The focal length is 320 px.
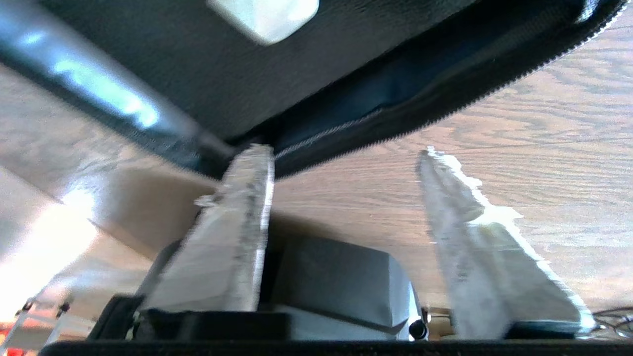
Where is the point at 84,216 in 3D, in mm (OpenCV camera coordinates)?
(-417, 67, 564)

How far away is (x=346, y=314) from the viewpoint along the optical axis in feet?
1.339

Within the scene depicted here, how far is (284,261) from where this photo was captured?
0.459 metres

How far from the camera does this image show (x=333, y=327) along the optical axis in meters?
0.386

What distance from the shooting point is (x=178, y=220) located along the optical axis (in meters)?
0.538

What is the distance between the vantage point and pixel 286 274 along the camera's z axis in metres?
0.434

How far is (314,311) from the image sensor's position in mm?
399

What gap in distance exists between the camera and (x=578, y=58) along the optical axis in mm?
261

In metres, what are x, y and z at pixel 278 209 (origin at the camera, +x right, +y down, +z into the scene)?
(-0.058, 0.045, 0.475)

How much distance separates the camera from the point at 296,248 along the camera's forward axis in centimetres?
48.5

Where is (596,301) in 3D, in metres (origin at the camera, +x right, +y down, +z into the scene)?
(0.579, 0.255, 0.655)

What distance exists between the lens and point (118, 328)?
0.398m
